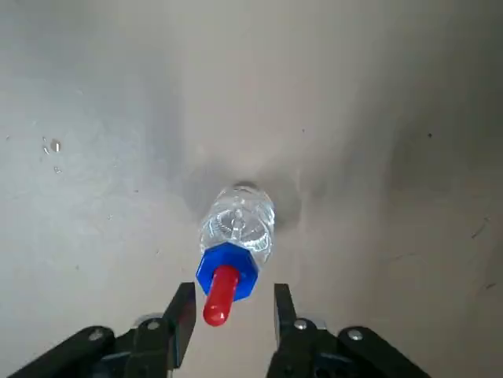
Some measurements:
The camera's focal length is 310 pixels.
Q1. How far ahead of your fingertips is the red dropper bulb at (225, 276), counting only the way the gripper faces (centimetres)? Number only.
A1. 1.3

